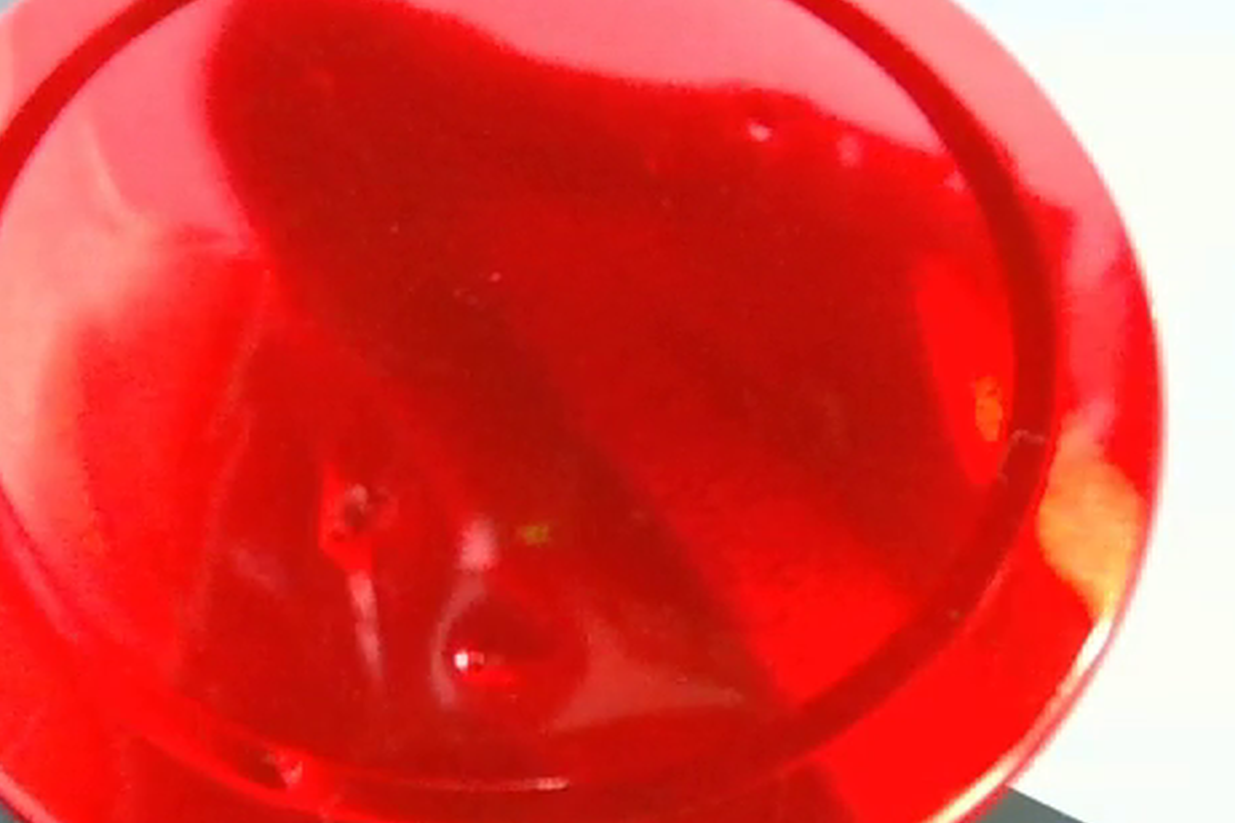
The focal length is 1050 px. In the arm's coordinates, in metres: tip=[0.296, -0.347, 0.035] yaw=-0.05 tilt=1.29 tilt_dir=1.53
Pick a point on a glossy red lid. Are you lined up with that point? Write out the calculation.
Glossy red lid: at (495, 415)
Where the gripper would land if it went straight down: (482, 683)
Gap right in the picture ≈ 0.006 m
Gap up in the picture ≈ -0.016 m (measured parallel to the ground, though from here the point appears above the landing spot)
Picture right, in the arm's axes = (cos(yaw), sin(yaw)) = (cos(-0.05), sin(-0.05)) = (0.999, -0.050)
Picture up, in the arm's axes = (-sin(yaw), cos(yaw)) = (0.050, 0.999)
Move = gap right × picture right + gap up × picture up = 0.006 × (0.999, -0.050) + (-0.016) × (0.050, 0.999) = (0.005, -0.016) m
New position = tip + move = (0.296, -0.347) + (0.005, -0.016) = (0.301, -0.363) m
Length of the move = √(0.005² + (-0.016)²) = 0.017 m
Lined up (within 0.02 m)? 0.017 < 0.02, so yes
